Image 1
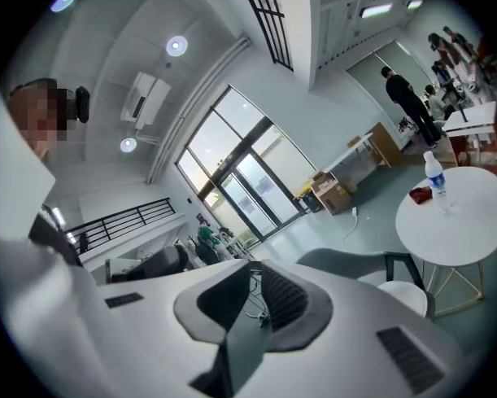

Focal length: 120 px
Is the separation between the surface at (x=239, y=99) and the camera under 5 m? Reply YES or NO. YES
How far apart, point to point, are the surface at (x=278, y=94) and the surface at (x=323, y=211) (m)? 2.91
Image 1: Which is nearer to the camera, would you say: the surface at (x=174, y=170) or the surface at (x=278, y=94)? surface at (x=278, y=94)
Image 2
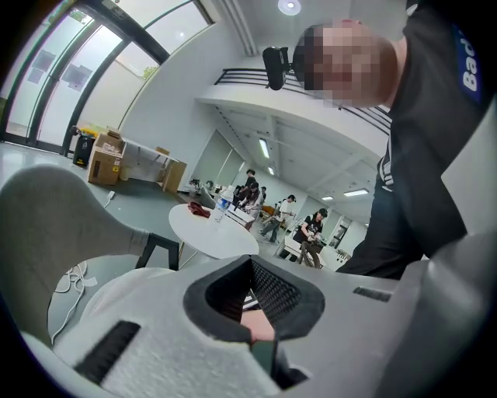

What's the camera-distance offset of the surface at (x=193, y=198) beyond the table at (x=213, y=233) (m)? 3.09
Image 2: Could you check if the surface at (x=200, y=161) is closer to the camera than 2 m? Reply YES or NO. NO
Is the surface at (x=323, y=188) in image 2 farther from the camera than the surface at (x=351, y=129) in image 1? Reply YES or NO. YES
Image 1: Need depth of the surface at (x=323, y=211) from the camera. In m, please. 2.45
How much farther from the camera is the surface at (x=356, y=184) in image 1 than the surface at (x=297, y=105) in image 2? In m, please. 0.55
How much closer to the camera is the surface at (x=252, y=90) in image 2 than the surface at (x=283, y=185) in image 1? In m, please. 1.41
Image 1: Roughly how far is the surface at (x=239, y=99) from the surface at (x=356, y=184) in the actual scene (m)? 3.78
